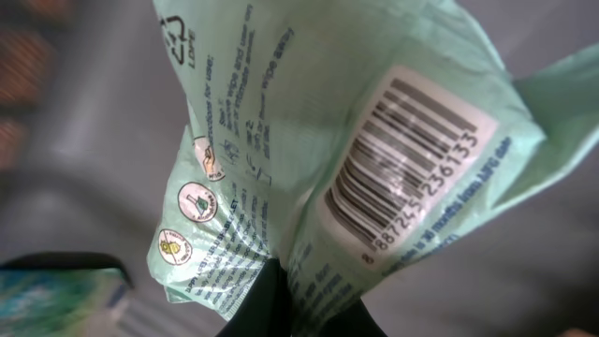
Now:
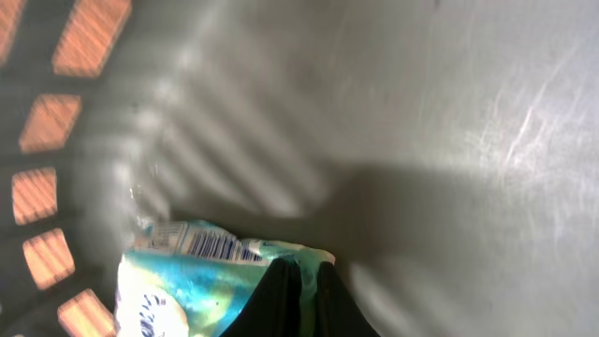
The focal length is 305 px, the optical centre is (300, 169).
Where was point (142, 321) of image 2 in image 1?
out of view
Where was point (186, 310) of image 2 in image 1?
out of view
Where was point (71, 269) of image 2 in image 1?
out of view
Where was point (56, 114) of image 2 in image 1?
out of view
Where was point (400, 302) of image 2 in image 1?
out of view
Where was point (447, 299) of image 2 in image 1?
out of view
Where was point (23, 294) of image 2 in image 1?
out of view
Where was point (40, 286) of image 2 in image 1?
out of view
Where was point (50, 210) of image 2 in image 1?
out of view
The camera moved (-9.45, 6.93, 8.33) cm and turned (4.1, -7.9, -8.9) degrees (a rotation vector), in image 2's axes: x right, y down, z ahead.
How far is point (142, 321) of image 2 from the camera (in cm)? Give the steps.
In image 1: out of view, so can't triangulate
Depth ≈ 10.1 cm
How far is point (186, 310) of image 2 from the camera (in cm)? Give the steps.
In image 1: out of view, so can't triangulate
Depth ≈ 9.3 cm
